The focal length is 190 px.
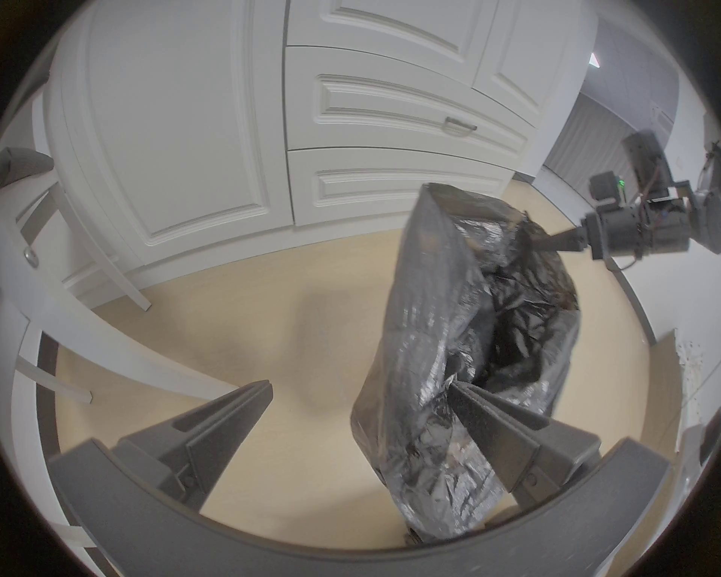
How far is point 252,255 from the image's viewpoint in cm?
47.6

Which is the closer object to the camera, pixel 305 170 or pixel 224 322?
pixel 305 170

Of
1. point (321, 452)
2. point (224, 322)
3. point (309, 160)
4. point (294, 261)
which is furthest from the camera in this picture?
point (294, 261)

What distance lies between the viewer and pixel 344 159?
14.10 inches

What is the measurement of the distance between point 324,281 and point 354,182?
24.5cm

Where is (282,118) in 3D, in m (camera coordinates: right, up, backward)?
(-0.129, 0.287, -0.248)

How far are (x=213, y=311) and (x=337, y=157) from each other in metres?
0.433

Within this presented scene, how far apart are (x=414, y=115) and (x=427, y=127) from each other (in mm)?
49

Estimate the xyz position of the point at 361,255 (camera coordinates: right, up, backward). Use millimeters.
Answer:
(4, 93, -535)

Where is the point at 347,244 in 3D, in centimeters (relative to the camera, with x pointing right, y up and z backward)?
(-3.6, 12.9, -55.2)

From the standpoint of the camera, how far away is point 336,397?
32.9cm

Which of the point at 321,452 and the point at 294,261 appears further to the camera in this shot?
the point at 294,261

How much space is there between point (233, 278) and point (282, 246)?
0.152 m

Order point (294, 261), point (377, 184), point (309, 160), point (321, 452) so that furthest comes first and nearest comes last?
point (294, 261) → point (377, 184) → point (309, 160) → point (321, 452)

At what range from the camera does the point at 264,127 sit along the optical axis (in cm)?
25.0

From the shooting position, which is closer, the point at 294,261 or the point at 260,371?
the point at 260,371

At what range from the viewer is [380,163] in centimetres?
39.4

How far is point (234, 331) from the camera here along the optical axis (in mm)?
368

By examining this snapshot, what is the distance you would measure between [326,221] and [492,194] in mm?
658

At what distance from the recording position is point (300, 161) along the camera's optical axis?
328 millimetres

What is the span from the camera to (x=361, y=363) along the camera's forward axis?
37.2 cm

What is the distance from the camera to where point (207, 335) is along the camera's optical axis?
350mm

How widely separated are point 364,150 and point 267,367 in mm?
478
